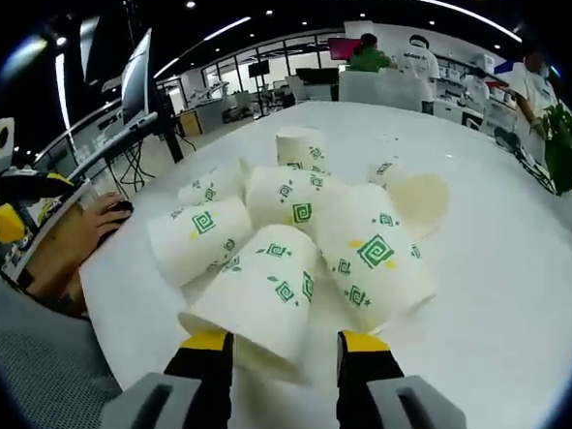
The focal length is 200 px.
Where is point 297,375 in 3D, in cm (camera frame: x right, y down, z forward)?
(0.8, 10.4, 10.1)

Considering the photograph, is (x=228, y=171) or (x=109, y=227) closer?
(x=228, y=171)

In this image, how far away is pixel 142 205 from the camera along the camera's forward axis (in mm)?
334

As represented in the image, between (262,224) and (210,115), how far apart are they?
480.5 centimetres

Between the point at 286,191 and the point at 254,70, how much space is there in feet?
13.44

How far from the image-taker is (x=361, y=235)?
0.371 ft

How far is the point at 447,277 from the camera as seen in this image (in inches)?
5.31

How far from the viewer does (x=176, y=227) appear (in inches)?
5.80

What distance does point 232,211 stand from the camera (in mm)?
168

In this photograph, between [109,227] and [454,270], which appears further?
[109,227]

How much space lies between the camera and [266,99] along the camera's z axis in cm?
402.8

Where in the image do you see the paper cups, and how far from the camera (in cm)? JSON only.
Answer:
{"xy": [292, 218], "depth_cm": 16.6}

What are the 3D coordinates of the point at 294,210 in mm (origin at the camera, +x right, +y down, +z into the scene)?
(7, -3, 166)

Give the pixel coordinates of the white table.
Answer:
(515,306)

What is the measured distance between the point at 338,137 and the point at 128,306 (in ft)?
1.62

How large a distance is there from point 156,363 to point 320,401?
133 mm

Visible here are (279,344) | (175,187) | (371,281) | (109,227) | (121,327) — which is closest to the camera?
(279,344)

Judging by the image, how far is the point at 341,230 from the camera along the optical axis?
12.1 cm

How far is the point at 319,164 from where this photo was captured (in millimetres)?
210
